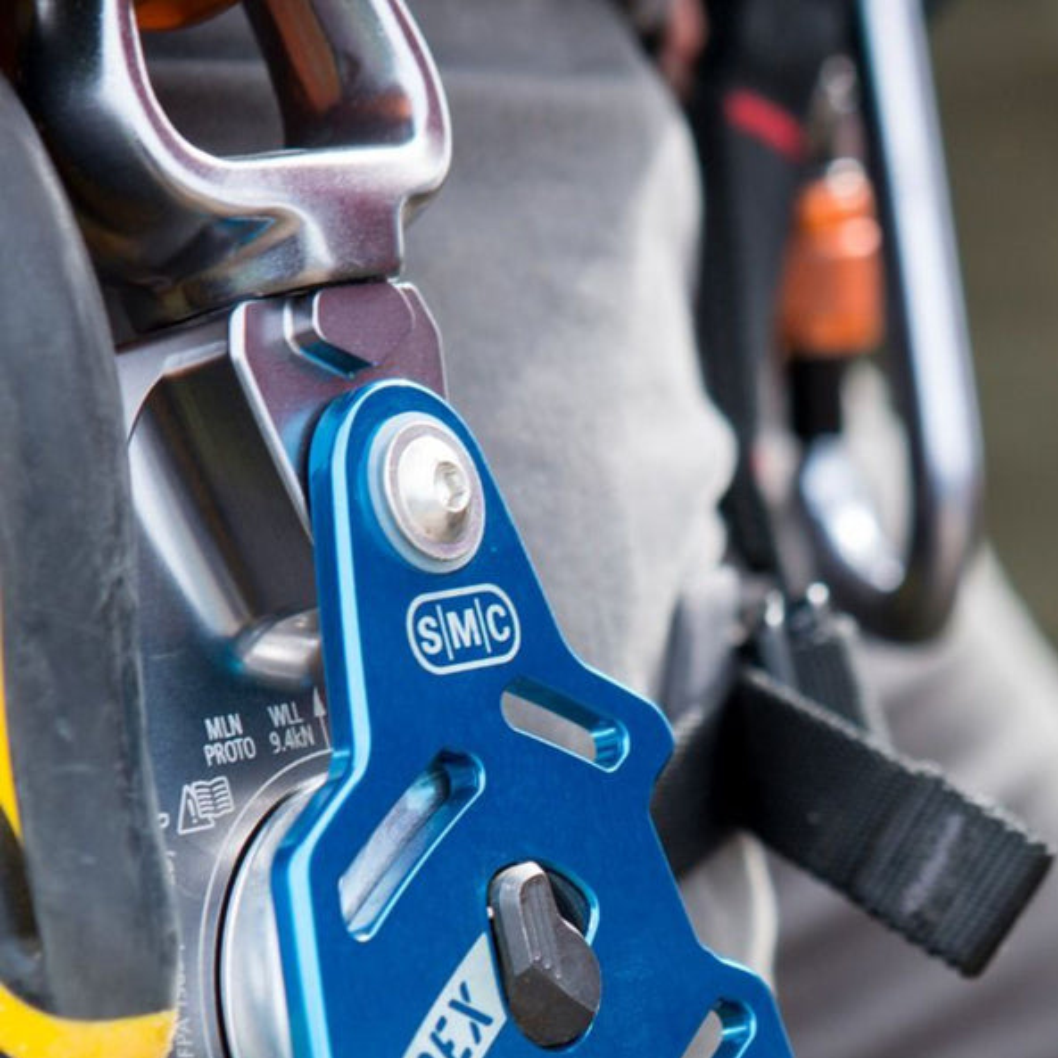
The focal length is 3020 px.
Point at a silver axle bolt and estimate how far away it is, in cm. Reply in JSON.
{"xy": [429, 493], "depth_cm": 40.1}
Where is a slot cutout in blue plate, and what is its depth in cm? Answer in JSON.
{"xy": [405, 841], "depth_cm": 39.0}
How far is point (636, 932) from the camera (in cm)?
41.6
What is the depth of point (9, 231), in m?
0.362
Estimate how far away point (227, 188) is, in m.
0.390
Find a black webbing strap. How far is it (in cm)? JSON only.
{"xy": [848, 818], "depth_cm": 50.5}
